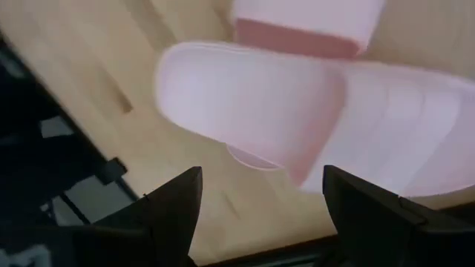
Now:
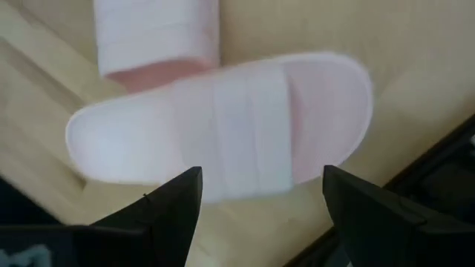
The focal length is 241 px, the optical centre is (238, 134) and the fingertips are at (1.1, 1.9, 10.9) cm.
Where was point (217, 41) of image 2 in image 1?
[371, 33]
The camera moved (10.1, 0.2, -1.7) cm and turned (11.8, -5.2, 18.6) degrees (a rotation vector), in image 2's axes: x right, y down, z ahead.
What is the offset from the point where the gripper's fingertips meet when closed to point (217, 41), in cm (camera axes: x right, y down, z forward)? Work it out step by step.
Match in image 1: (371, 33)
Lens distortion: small
Corrected for the turn = (371, 33) rotated by (-11.8, 5.2, -18.6) degrees = (358, 45)
Disparity in x = 358 - 217 = 141 px
Pixels from centre = 358 - 238 = 120 px
Depth = (focal length * move right - pixels from centre * move ahead) / disparity = (241 * 10.1 - 120 * (-1.7)) / 141 = (2434.1 - (-204)) / 141 = 2638.1 / 141 = 18.7 cm
Right of the camera = (x - centre x) * depth / focal length = (217 - 238) * 18.7 / 241 = -1.6 cm
Down from the camera = (y - centre y) * depth / focal length = (41 - 134) * 18.7 / 241 = -7.2 cm
Offset = (right, down, depth) - fingertips = (-1.6, -7.2, 18.7) - (1.1, 1.9, 10.9) = (-2.7, -9.1, 7.8) cm
Would closing now pinch that exact spot? no
